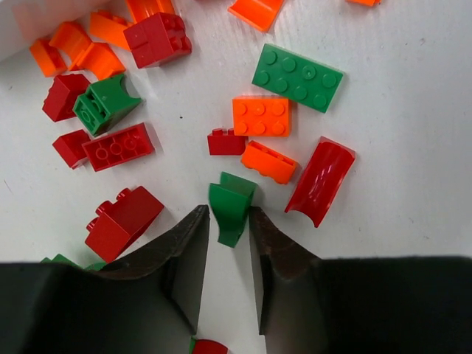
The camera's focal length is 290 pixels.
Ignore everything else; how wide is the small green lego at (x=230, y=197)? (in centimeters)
Something like 1.8 centimeters.
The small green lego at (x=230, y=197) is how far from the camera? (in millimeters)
132 millimeters or so.
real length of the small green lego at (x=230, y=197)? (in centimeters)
I make the small green lego at (x=230, y=197) about 2.8 centimeters.
